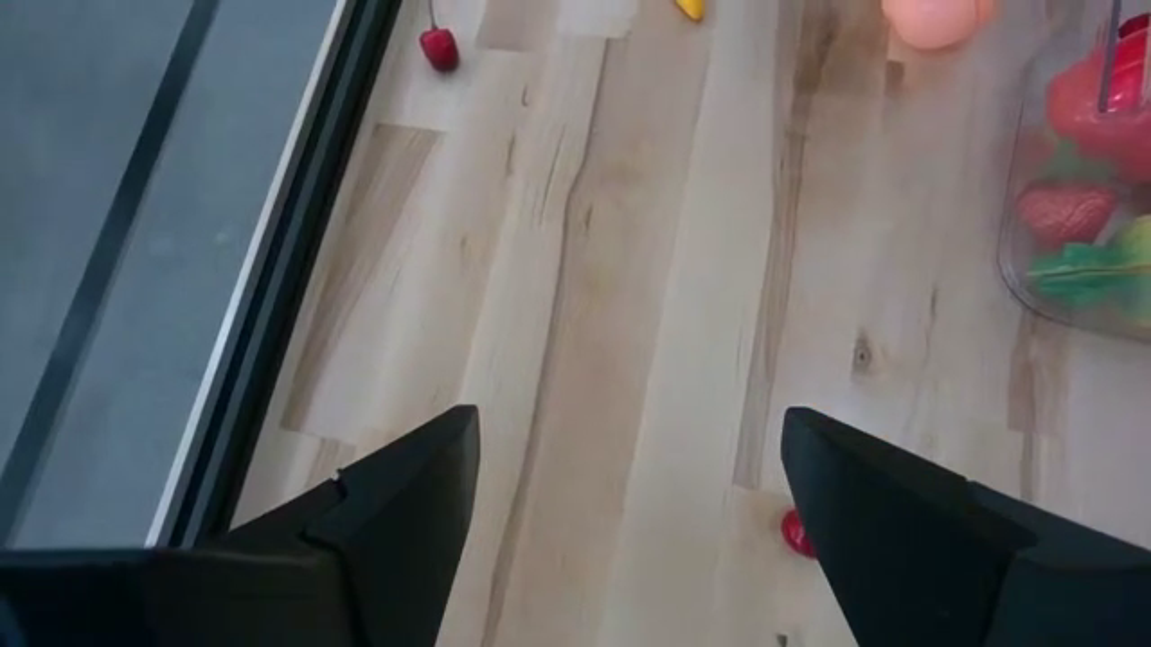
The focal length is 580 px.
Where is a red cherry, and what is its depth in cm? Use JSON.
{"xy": [437, 42], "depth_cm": 31.5}
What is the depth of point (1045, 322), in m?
0.253
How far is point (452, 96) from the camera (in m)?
0.322
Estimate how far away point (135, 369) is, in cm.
127.6
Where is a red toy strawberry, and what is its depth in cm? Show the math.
Location: (1065, 209)
Opposite edges: (1066, 184), (1066, 243)
Size in the image = 243 - 184 = 59 px
True size ≈ 2.4 cm
Distance from the camera = focal length × true size / size in the image = 580 × 2.4 / 59 = 23.6 cm
